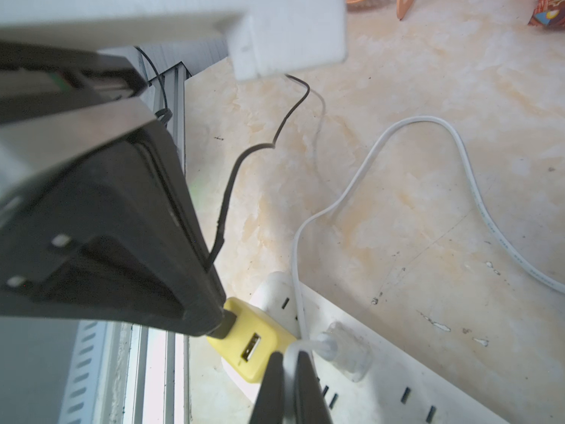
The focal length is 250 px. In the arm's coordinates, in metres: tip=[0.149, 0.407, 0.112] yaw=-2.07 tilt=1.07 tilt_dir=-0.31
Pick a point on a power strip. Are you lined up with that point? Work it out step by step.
Power strip: pixel (394, 362)
Going straight down, the gripper lands at: (330, 364)
Error right in the image ≈ 0.036 m
Error up in the image ≈ 0.000 m
Image right, in the arm's axes = (cos(yaw), sin(yaw)) = (cos(-2.07), sin(-2.07)) = (-0.479, -0.878)
Image up, in the arm's axes = (-sin(yaw), cos(yaw)) = (0.878, -0.479)
Move = error right · image right + error up · image up = 0.036 · (-0.479, -0.878) + 0.000 · (0.878, -0.479) = (-0.017, -0.032) m
Target = tip + move = (0.149, 0.407) + (-0.017, -0.032) = (0.132, 0.375) m
Distance to move = √((-0.017)² + (-0.032)²) = 0.036 m
Lined up (within 0.02 m)? 0.036 ≥ 0.02, so no
